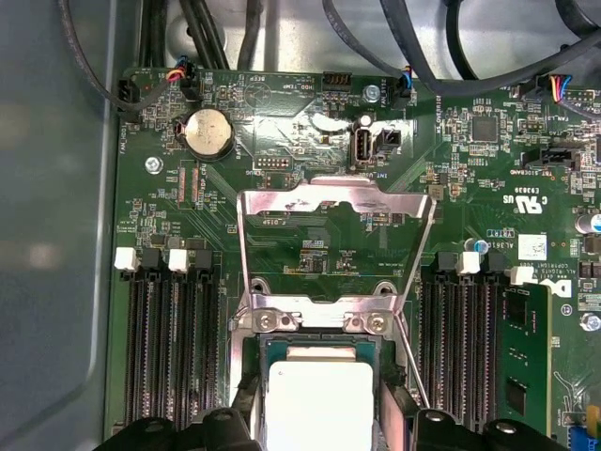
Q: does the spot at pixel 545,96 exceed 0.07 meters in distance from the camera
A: yes
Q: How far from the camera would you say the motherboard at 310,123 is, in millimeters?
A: about 165 millimeters
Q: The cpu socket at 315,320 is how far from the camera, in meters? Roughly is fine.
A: about 0.16 meters
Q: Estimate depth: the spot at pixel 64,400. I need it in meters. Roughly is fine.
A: about 0.13 meters
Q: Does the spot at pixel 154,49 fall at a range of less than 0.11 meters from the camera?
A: no
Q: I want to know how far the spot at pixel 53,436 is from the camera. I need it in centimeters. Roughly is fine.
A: about 13 centimeters
